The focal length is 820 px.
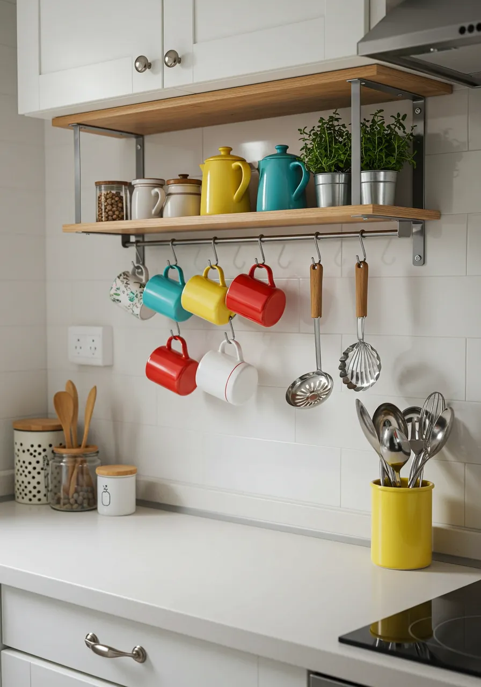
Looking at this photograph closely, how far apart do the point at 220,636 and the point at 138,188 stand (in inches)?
42.0

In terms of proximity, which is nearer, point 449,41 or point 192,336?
point 449,41

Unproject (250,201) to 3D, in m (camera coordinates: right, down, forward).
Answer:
(0.02, -0.33, 1.91)

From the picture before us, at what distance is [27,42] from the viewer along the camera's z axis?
6.33 ft

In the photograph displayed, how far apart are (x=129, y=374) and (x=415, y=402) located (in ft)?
2.80

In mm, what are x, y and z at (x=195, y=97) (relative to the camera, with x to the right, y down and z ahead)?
(-94, -517, 1727)

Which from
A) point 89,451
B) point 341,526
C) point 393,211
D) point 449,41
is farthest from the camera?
point 89,451

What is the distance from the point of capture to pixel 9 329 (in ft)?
7.69

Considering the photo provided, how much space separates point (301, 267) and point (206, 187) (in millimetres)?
286

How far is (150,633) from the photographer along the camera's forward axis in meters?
1.48

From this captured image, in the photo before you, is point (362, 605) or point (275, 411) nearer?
point (362, 605)

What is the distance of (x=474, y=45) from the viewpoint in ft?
4.25

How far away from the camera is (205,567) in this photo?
164 centimetres

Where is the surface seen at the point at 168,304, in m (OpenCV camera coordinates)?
(-0.17, -0.09, 1.99)

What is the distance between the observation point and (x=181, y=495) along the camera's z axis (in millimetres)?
2115

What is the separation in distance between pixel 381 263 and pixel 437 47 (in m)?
0.58

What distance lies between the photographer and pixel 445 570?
1616 mm

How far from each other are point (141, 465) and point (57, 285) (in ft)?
1.95

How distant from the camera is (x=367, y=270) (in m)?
1.72

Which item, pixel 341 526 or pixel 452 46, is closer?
pixel 452 46

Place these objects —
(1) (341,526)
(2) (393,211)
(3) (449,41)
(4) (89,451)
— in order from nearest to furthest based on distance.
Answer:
(3) (449,41), (2) (393,211), (1) (341,526), (4) (89,451)

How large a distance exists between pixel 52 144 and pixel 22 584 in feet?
4.28

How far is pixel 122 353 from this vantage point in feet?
7.44
